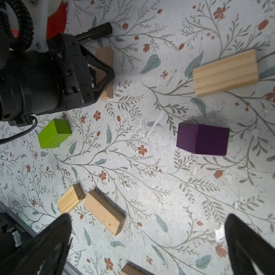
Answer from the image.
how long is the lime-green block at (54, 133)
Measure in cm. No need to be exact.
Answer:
About 7 centimetres
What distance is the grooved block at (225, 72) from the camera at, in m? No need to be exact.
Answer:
About 0.16 metres
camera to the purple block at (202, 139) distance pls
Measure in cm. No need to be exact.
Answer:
About 16 centimetres
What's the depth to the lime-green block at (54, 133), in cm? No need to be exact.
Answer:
About 28 centimetres
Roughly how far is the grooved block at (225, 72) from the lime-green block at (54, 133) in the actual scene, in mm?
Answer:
About 280 millimetres
